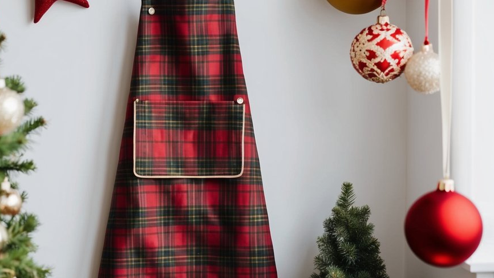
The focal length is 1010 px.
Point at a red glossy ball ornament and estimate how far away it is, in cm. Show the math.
Location: (444, 226)
Opposite edges: (442, 180), (444, 266)
Size in pixels = √((444 − 442)² + (266 − 180)²) = 86 px
Real size ≈ 11.3 cm
Depth = focal length × real size / size in pixels = 1010 × 11.3 / 86 = 132.7 cm
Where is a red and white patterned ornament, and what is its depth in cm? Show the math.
Location: (381, 51)
Opposite edges: (363, 77), (397, 27)
Size in pixels = √((397 − 363)² + (77 − 27)²) = 60 px
Real size ≈ 9.0 cm
Depth = focal length × real size / size in pixels = 1010 × 9.0 / 60 = 151.5 cm
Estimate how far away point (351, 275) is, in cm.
158.4
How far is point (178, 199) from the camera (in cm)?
167.6
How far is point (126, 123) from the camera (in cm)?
168.1
